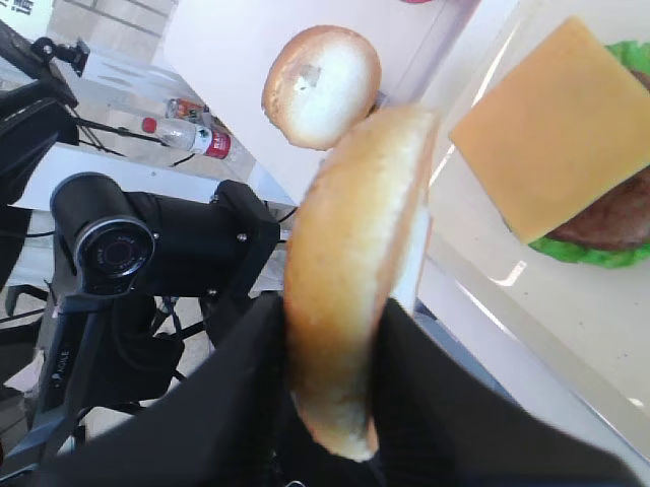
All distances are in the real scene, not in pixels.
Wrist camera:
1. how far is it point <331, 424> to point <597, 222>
Approx. 19.0 centimetres
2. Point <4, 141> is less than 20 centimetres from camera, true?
No
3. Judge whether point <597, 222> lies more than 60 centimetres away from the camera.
No
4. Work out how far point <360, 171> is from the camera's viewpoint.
Approx. 10.6 centimetres
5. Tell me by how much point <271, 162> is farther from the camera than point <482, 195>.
Approx. 17.5 centimetres
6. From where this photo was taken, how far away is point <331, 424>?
Approx. 11.4 centimetres
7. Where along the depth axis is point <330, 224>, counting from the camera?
Approx. 10.3 centimetres
